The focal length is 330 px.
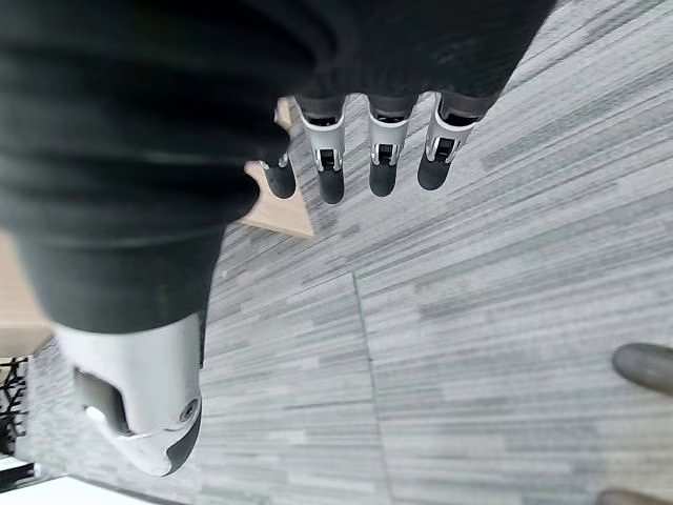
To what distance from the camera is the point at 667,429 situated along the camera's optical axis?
0.452 meters

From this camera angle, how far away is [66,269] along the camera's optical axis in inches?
3.64

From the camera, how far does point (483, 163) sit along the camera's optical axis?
2.062 ft

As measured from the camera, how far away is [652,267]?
471 millimetres

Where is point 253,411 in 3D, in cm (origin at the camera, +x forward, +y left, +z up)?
(102.9, 20.6, -44.1)

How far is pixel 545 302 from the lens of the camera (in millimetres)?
554

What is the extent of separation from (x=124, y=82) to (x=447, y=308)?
0.674 metres

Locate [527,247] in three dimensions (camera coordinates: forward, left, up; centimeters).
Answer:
(57.4, -35.5, 3.6)

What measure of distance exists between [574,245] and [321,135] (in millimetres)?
528

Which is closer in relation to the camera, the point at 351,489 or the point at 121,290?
the point at 121,290

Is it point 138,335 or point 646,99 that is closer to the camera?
point 138,335

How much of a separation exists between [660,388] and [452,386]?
0.965 ft

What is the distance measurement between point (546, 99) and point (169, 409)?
70.9cm

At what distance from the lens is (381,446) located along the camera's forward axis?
0.732m

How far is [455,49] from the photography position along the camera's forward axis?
114 mm

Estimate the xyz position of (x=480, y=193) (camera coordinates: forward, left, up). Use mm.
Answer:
(630, -301, 143)

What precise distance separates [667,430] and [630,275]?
8.68 inches

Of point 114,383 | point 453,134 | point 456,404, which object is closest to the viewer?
point 114,383

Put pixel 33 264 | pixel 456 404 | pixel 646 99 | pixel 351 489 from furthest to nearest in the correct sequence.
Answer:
pixel 351 489 → pixel 456 404 → pixel 646 99 → pixel 33 264

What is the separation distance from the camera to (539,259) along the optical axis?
0.561m

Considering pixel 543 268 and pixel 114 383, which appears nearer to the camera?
pixel 114 383

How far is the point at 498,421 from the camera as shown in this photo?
23.17 inches

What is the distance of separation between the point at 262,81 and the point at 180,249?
0.063m
